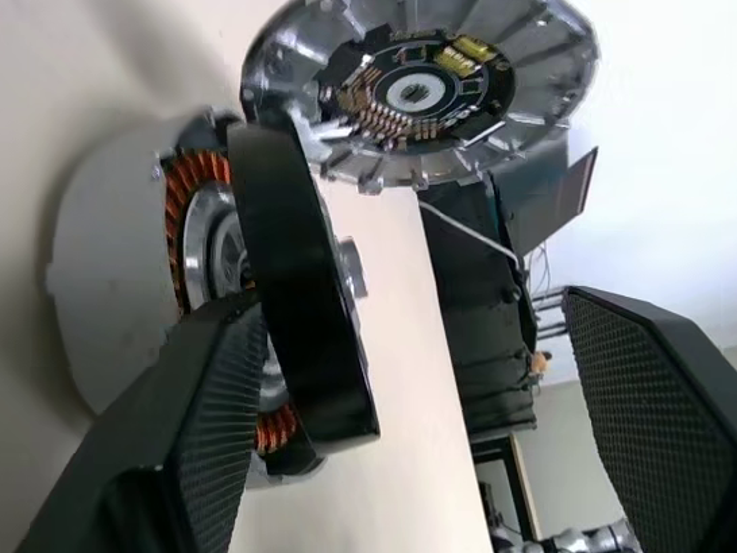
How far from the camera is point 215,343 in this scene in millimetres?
78

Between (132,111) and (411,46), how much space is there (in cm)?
7.7

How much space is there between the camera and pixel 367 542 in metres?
0.23

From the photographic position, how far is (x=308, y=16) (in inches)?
4.38

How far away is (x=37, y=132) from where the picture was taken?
0.11m

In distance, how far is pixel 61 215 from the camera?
0.341 ft

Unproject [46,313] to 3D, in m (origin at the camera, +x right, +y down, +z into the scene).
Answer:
(-0.062, 0.007, 0.103)

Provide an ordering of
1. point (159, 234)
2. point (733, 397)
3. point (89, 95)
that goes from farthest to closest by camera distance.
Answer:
point (89, 95) > point (159, 234) > point (733, 397)

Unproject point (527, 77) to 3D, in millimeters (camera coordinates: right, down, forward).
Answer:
(42, -53, 138)

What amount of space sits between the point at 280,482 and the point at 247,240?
0.197ft

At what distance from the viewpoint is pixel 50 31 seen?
0.395 feet

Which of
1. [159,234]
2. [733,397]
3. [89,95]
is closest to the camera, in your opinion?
[733,397]

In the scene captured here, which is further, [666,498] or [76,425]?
[76,425]

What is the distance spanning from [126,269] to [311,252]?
0.04 metres

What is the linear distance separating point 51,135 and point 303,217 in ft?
0.21

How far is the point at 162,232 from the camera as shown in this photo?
99 mm

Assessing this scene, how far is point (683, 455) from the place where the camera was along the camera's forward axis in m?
0.07

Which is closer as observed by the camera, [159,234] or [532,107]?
[159,234]

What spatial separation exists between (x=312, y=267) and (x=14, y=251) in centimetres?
5.7

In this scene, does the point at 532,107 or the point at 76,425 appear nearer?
the point at 76,425

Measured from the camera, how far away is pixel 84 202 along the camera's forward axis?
10.4cm

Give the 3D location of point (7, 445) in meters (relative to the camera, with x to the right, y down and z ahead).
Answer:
(-0.061, 0.028, 0.090)

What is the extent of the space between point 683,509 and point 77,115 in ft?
0.46
